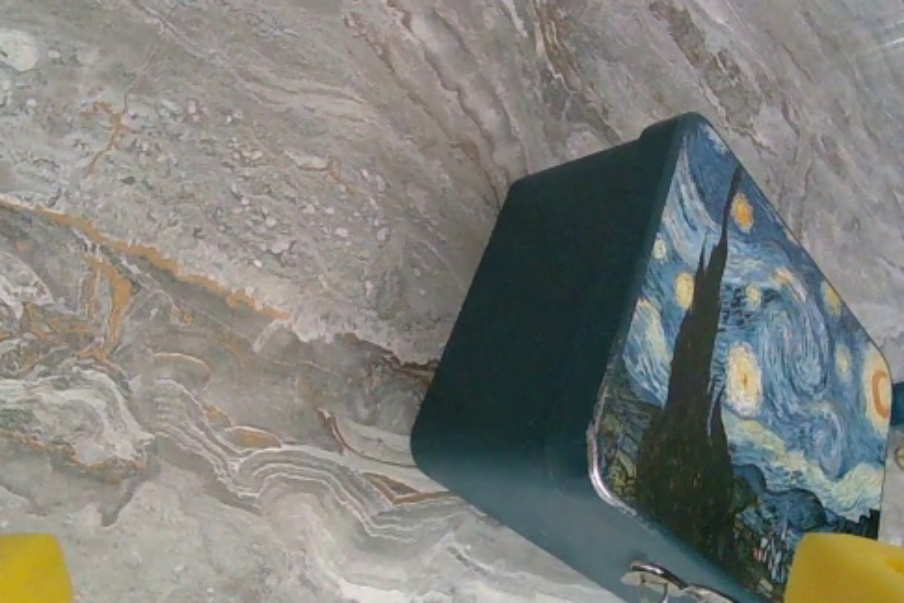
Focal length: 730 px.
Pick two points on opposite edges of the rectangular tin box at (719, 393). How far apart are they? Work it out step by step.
True span ≈ 17.3 cm
Endpoints: (486, 247), (882, 496)
Apparent span = sqrt((882 - 486)^2 + (496 - 247)^2) = 468 px
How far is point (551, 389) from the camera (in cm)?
19.3
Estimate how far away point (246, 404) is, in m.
0.202
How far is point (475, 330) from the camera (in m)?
0.238
